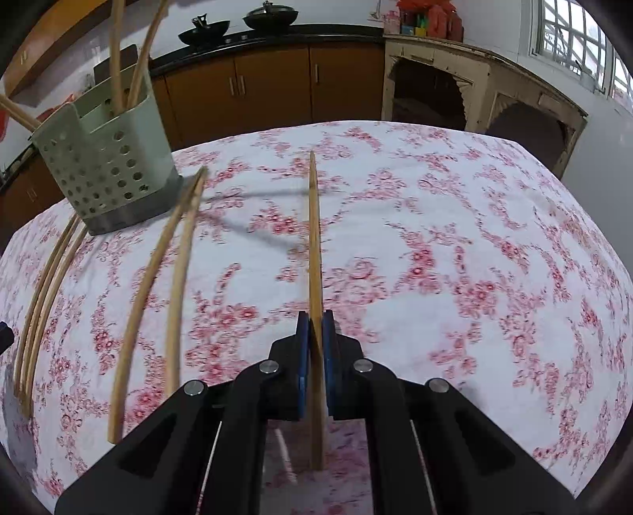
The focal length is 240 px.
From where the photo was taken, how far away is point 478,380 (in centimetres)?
10.4

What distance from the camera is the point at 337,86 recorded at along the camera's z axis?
1.089 meters

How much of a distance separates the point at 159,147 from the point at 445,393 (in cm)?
25.9

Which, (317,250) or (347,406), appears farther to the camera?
(317,250)

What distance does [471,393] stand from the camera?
9.9cm

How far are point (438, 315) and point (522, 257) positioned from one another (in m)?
0.115

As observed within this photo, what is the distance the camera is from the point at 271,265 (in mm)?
158

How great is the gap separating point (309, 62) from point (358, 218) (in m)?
1.239

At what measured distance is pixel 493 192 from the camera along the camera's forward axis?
0.216m

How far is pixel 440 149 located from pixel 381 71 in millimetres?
1183

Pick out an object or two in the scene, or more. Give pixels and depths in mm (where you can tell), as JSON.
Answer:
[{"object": "floral tablecloth", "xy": [455, 245], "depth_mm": 166}, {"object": "wooden chopstick", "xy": [314, 238], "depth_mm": 171}, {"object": "green perforated utensil holder", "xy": [105, 174]}]

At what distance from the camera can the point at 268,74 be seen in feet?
3.200

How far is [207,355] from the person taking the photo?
11.9cm

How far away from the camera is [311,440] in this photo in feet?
0.300

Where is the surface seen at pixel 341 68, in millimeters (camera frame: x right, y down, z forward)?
(132, -997, 1005)

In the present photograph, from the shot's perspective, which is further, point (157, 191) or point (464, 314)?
point (157, 191)

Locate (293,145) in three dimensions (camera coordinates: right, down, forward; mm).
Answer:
(-27, -132, 266)

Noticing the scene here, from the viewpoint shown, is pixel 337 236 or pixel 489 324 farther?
pixel 337 236
